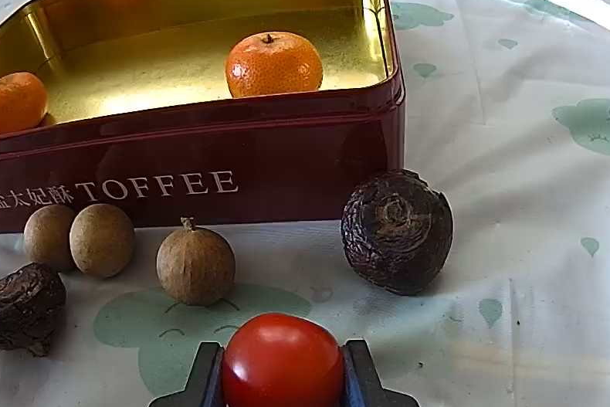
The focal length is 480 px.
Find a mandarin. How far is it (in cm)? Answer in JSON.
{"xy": [269, 61], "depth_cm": 18.6}
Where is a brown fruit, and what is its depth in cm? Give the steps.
Position in the image: (197, 266)
Edge pixels: (159, 248), (232, 284)
Span in the image = √((232 − 159)² + (284 − 248)²) = 81 px
Physical span ≈ 2.5 cm
Distance from the camera = focal length × physical span / span in the image = 480 × 2.5 / 81 = 14.8 cm
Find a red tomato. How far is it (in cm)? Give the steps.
Position in the image: (282, 371)
Edge pixels: (222, 375), (343, 375)
Span in the image = 343 − 222 = 121 px
Physical span ≈ 2.8 cm
Distance from the camera = focal length × physical span / span in the image = 480 × 2.8 / 121 = 11.1 cm
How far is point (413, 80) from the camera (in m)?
0.21
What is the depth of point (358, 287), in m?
0.14
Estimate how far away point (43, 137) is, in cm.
14.5
